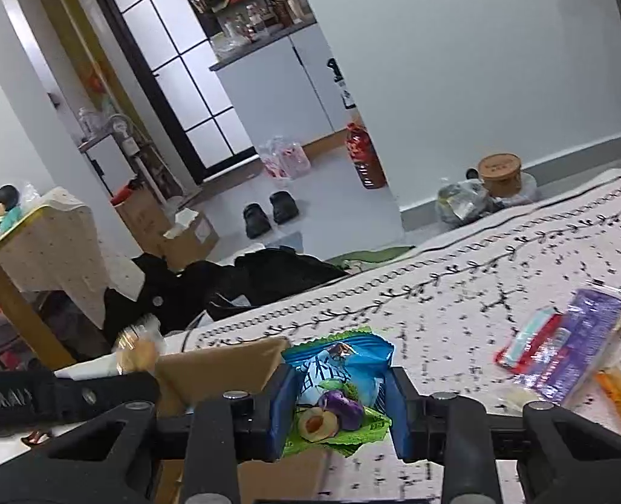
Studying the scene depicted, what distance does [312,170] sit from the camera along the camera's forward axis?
2.437 metres

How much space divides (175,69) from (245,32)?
762 millimetres

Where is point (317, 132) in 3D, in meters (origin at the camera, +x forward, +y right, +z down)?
(2.576, 0.034, -0.696)

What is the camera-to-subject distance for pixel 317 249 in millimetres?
1662

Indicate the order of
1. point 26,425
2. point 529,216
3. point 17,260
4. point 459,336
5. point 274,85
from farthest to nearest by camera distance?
point 274,85 → point 17,260 → point 529,216 → point 459,336 → point 26,425

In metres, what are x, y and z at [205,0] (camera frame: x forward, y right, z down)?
(2.601, -0.712, -1.655)

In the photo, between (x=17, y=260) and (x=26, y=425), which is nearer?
(x=26, y=425)

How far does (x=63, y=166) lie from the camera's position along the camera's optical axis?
1.599 m

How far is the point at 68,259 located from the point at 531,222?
1214 mm

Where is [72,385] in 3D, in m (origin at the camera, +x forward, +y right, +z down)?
(0.119, -0.072, 0.039)

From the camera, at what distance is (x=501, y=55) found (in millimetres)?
1174

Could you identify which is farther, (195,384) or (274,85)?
(274,85)

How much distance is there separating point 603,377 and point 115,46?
3434 millimetres

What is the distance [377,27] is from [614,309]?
1163mm

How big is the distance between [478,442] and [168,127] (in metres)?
3.380

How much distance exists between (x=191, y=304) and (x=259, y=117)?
145.9 cm

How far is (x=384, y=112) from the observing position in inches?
52.67

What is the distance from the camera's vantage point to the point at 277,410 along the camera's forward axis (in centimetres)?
10.3

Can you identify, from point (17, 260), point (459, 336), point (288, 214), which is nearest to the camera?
point (459, 336)

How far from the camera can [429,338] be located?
0.391 meters

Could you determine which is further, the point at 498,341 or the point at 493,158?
the point at 493,158

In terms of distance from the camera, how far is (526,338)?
310 mm

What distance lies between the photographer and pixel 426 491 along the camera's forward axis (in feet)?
0.875
